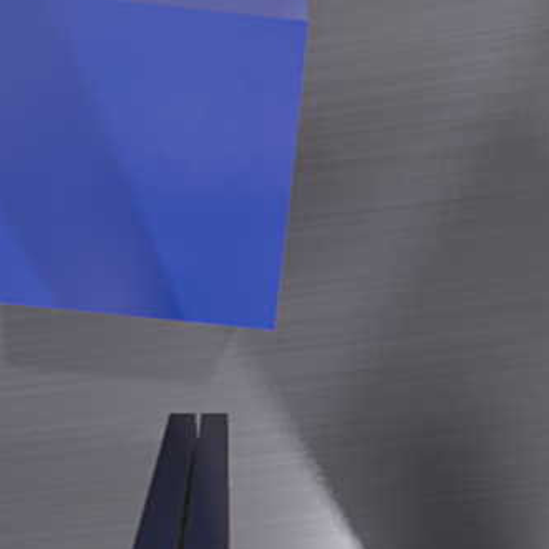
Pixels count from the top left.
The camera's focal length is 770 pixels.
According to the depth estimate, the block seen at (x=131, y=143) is 12 centimeters from the camera.
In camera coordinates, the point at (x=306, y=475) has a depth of 20 centimeters.
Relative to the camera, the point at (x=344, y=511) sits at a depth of 21 centimeters.
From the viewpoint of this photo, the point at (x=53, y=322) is 19 centimeters away.
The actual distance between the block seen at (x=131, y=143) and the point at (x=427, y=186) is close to 8 centimeters.
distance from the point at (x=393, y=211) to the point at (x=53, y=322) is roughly 9 centimeters
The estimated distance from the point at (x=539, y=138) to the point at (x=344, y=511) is 11 centimeters.
